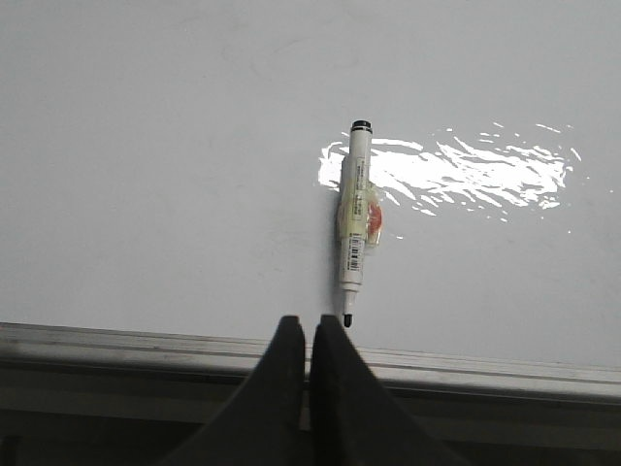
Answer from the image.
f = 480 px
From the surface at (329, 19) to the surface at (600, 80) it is 22 centimeters.
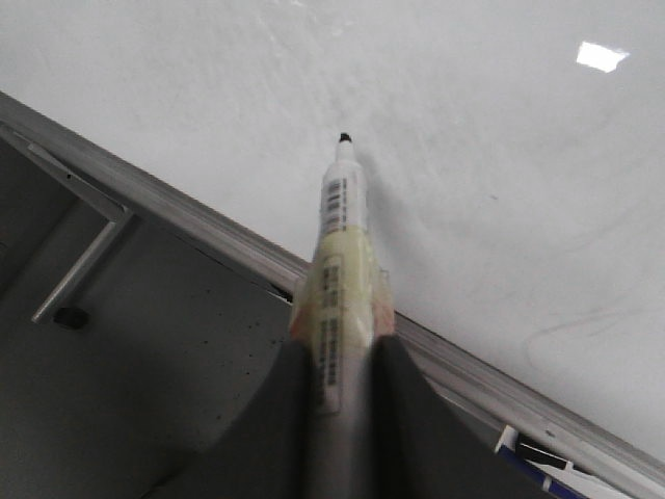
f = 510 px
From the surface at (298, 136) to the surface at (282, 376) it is 14 centimeters.
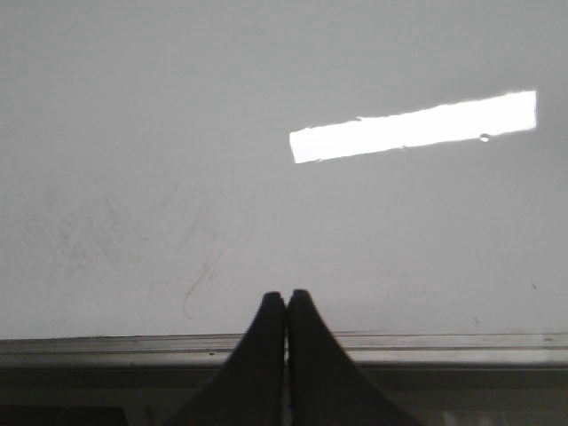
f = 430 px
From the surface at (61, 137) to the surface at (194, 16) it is 15 centimeters.
